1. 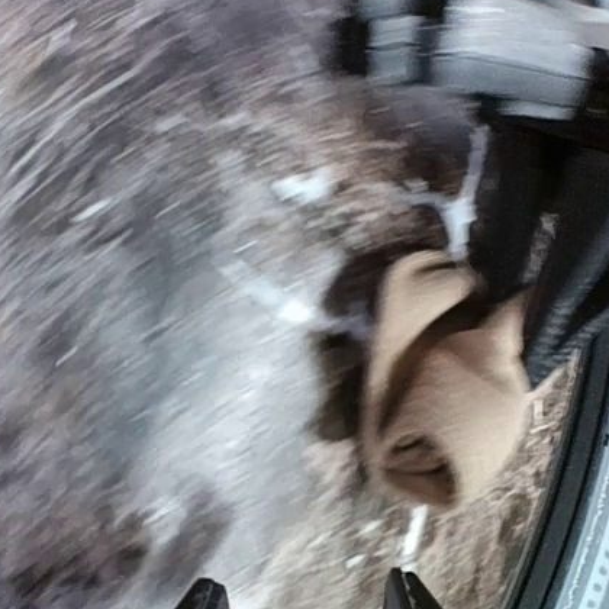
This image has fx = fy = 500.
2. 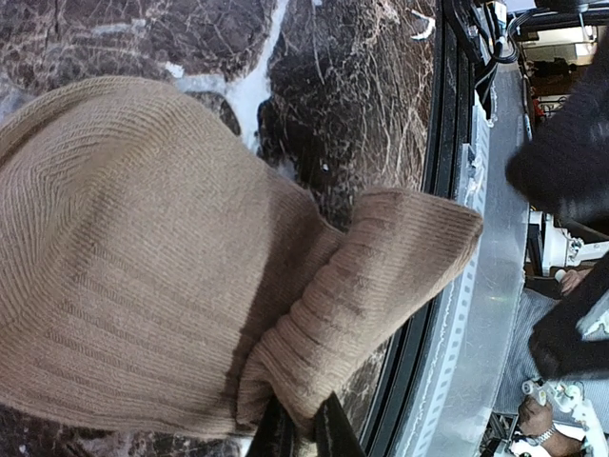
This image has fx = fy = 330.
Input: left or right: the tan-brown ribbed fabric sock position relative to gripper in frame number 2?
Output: left
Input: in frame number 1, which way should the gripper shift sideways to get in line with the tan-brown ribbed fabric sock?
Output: right
